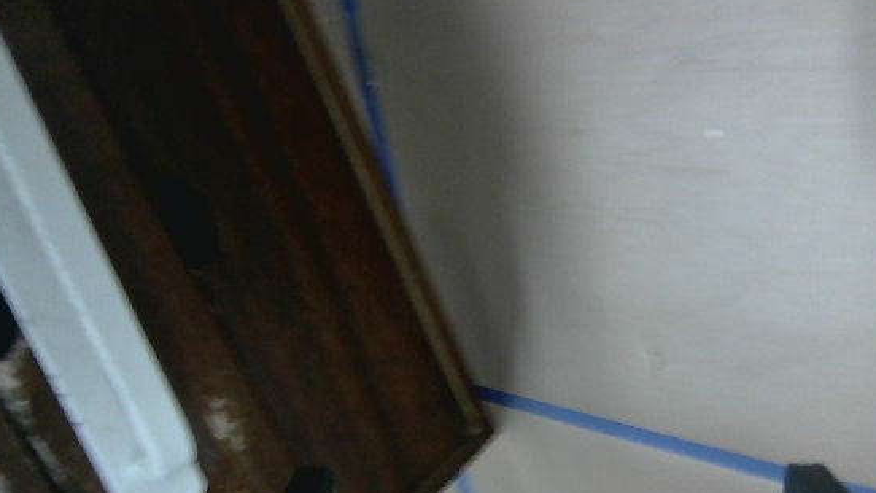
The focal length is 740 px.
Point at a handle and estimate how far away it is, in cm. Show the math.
Pixel: (77, 349)
Edge pixels: (6, 303), (105, 255)
Size in the image = √((105 - 6)² + (303 - 255)²) = 110 px
Physical size ≈ 3.6 cm
Distance from the camera = focal length × physical size / size in the image = 740 × 3.6 / 110 = 24.2 cm
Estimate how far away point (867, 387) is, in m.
0.279
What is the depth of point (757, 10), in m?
0.242
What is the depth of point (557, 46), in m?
0.289
